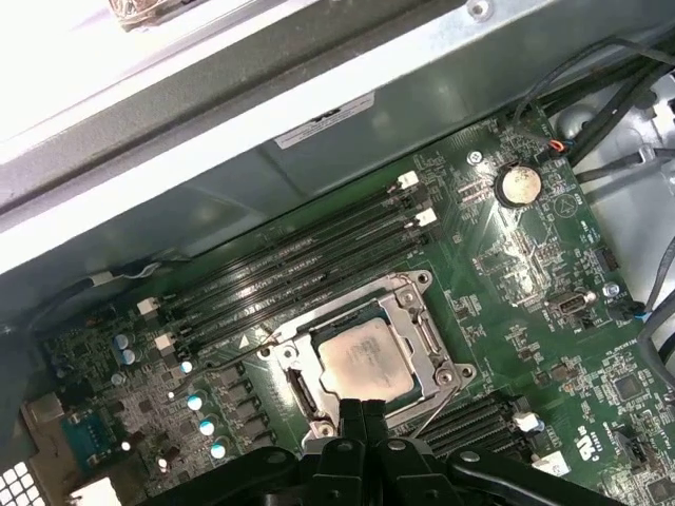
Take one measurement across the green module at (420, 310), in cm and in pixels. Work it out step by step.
Real size ≈ 28.1 cm
Opposite edges: (98, 309), (633, 311)
Size in the image = sqrt((633 - 98)^2 + (311 - 309)^2) = 535 px
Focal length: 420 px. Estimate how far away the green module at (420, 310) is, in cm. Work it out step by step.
Distance = focal length * real size / size in the image = 420 * 28.1 / 535 = 22.1 cm
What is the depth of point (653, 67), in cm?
21.7
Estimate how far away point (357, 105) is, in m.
0.12
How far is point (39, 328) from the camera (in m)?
0.20
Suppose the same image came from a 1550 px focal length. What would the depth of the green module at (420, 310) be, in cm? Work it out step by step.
Distance = focal length * real size / size in the image = 1550 * 28.1 / 535 = 81.4 cm
